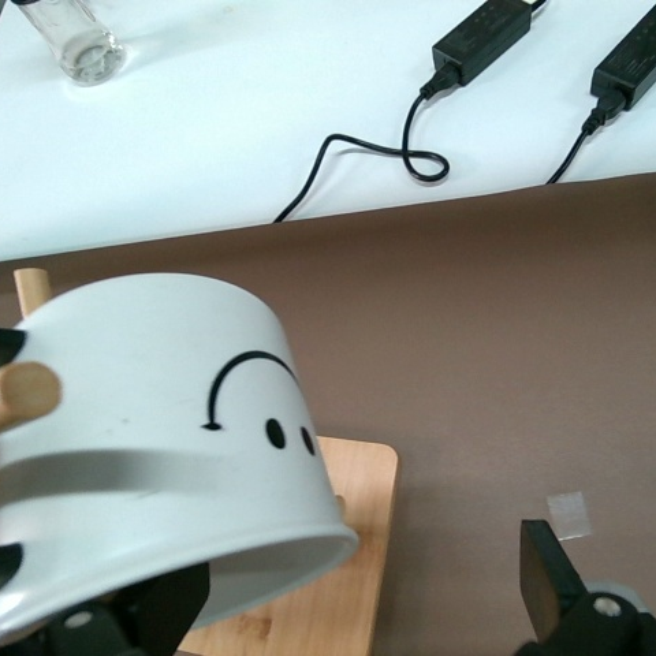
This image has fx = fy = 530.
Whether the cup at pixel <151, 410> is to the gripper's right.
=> no
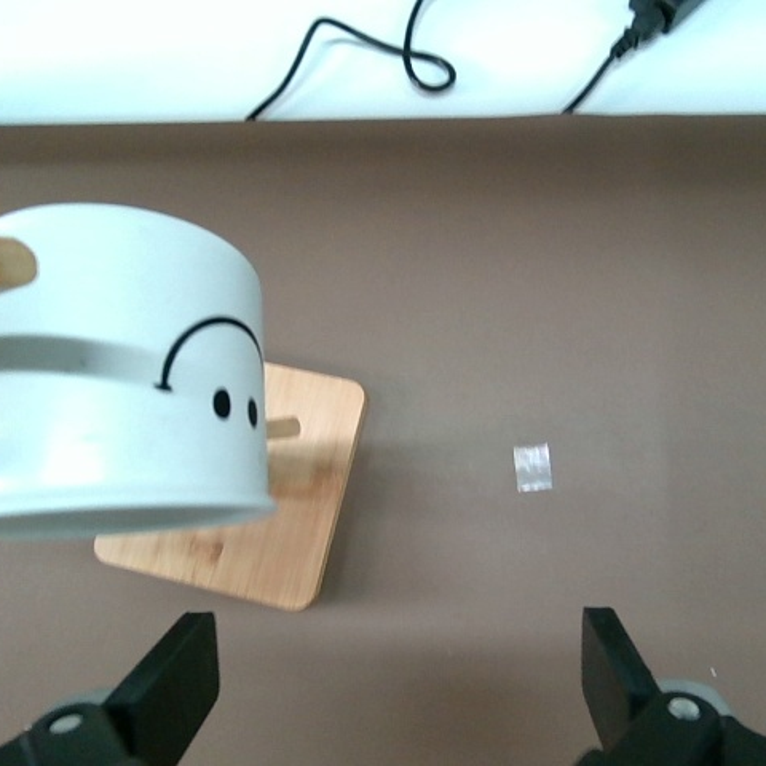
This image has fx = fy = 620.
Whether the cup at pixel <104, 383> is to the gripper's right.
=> no
